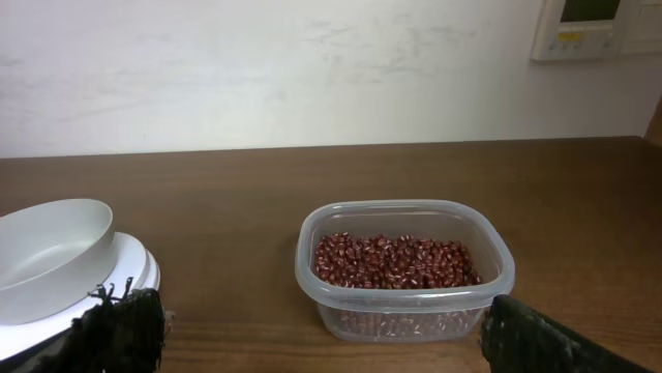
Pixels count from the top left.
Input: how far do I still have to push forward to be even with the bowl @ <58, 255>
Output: 18.8 cm.
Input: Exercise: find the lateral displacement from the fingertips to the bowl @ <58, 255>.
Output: Left: 25.9 cm.
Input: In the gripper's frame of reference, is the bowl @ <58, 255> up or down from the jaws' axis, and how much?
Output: Down: 12.2 cm.
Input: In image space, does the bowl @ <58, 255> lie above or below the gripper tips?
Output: Above.
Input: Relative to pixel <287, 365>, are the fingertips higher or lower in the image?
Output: Higher.
